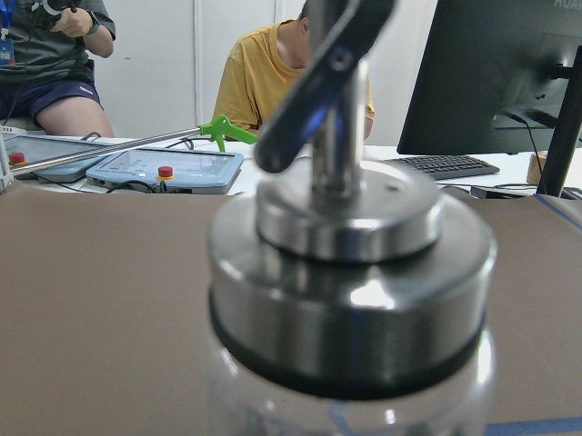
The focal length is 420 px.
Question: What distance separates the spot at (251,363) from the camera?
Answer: Around 20.4 cm.

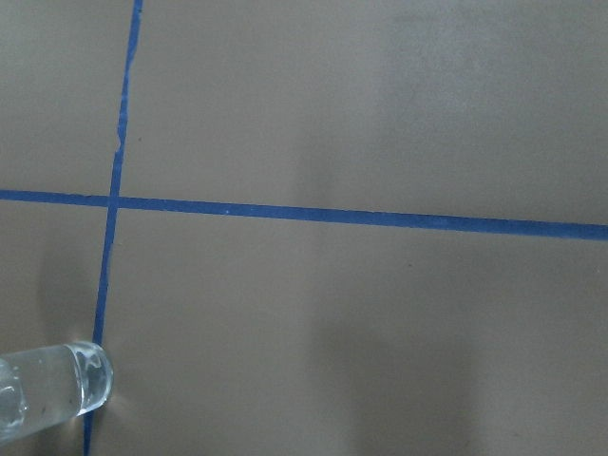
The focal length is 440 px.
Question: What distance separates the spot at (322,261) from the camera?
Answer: Around 33.7 cm.

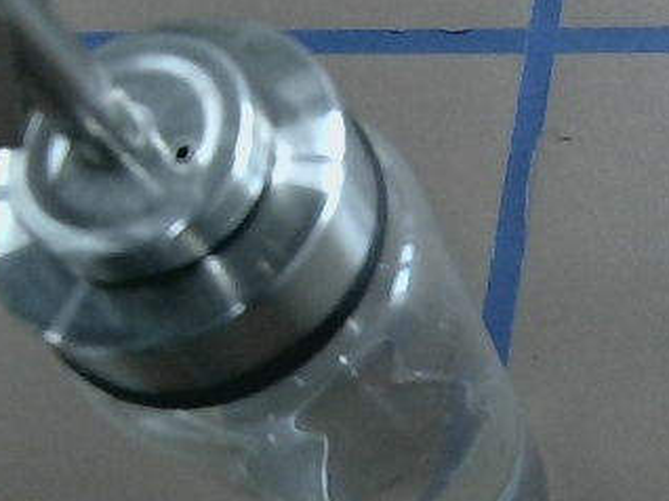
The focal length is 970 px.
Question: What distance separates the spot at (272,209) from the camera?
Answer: Around 12.1 cm.

